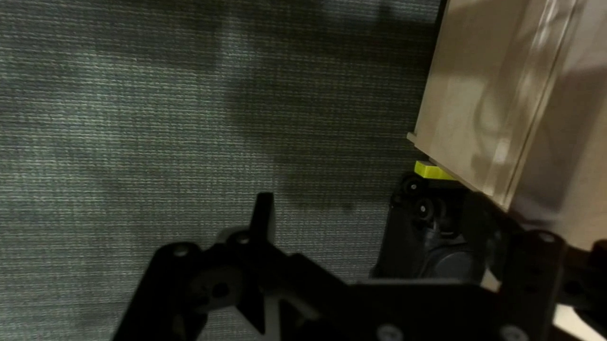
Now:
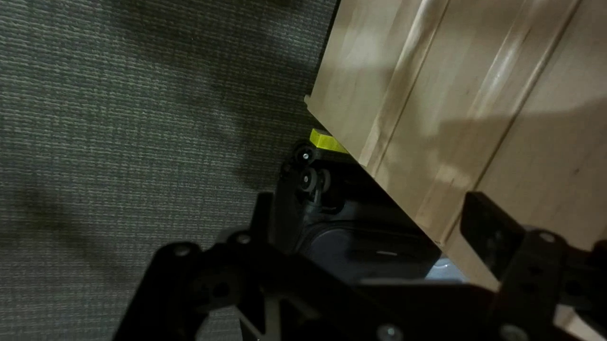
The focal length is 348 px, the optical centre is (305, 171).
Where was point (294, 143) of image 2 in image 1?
[401, 175]
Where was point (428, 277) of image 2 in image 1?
hidden
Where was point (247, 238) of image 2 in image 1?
on the gripper
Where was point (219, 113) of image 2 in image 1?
[335, 158]
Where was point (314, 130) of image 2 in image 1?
[418, 162]
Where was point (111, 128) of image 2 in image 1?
[252, 181]
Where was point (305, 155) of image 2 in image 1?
[413, 186]
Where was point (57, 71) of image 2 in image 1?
[215, 143]
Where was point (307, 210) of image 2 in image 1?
[428, 236]
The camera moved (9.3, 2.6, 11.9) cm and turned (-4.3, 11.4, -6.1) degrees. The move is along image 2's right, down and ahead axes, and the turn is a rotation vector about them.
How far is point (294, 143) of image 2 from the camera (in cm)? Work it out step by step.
In image 1: (401, 175)
Lens distortion: small
Without the rotation = (401, 175) rotated by (4.3, -11.4, 6.1) degrees = (330, 155)
Disparity in x = 330 − 294 = 36 px
Pixels from centre = 330 − 305 = 25 px
Depth = (focal length × move right − pixels from centre × move ahead) ÷ disparity = (348 × 9.3 − 25 × 11.9) ÷ 36 = (3236.4 − 297.5) ÷ 36 = 2938.9 ÷ 36 = 81.6 cm
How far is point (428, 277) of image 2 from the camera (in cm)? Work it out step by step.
In image 1: hidden, so can't triangulate
Estimated depth ≈ 81.5 cm
